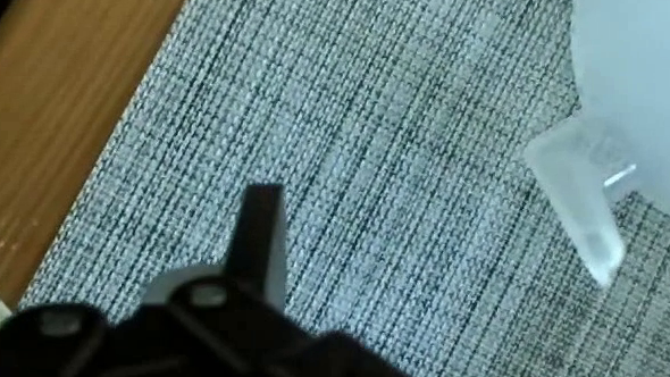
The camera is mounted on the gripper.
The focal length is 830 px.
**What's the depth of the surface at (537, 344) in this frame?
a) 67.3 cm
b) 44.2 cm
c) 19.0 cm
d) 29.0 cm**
d

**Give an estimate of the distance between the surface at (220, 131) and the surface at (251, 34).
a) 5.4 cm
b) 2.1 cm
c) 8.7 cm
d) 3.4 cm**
d

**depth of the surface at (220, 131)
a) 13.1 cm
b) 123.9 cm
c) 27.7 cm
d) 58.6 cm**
c

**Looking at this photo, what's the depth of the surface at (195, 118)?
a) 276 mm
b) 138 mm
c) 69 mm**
a

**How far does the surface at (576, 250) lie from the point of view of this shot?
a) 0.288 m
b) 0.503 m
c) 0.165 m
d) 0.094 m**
a

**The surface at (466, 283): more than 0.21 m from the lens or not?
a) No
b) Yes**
b

